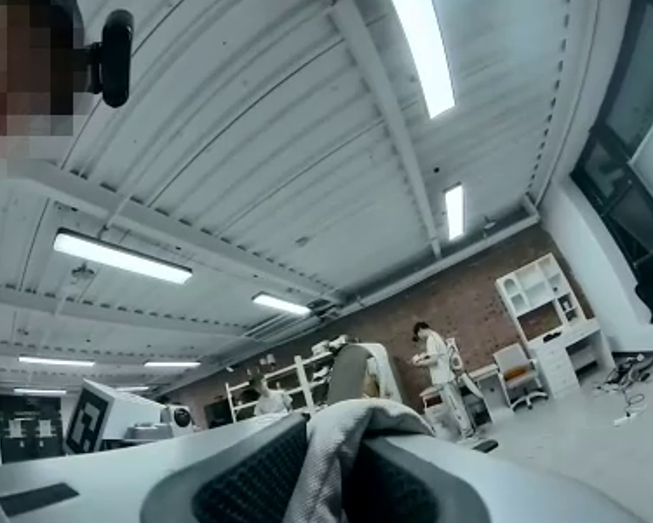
(1) Using depth, how far is point (526, 241) from point (204, 314)?
Solution: 5.68 metres
(2) What is the depth value of point (417, 190)?
Solution: 2.67 metres
(3) From this vantage point, how far off is point (161, 206)?
Solution: 2.01 metres
(4) Say which is nearer to the lens: point (469, 400) or point (526, 241).
Solution: point (469, 400)
(5) What's the camera depth reading for point (204, 314)?
Solution: 4.06 metres
(6) How far is point (519, 248) from point (486, 224)?
Solution: 1.10 metres
(7) Compute the depth of point (519, 248) in camera coordinates.
Solution: 4.01 metres
